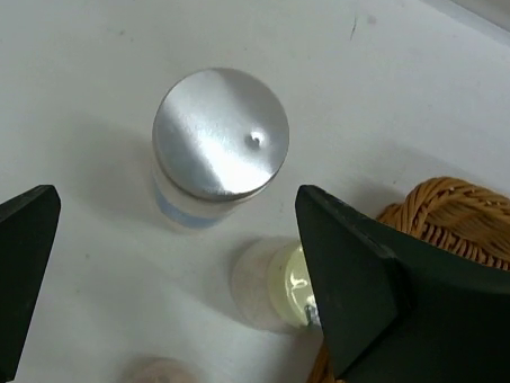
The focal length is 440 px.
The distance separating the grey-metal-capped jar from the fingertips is 46 mm.
